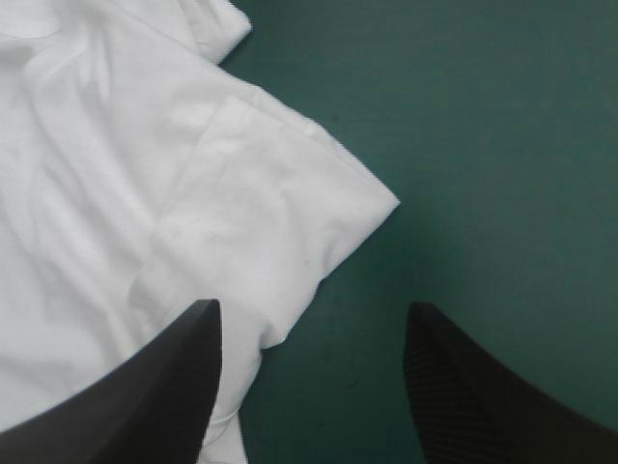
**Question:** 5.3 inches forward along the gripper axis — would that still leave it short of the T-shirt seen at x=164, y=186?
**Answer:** Yes.

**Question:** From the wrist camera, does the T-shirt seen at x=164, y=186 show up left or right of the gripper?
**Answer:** Going by the photo, left.

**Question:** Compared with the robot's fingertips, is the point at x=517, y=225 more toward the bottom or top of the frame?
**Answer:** The point at x=517, y=225 is closer to the top edge than the robot's fingertips.

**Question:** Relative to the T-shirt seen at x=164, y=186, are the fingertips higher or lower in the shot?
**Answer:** In the shot, the fingertips appear lower than the T-shirt seen at x=164, y=186.

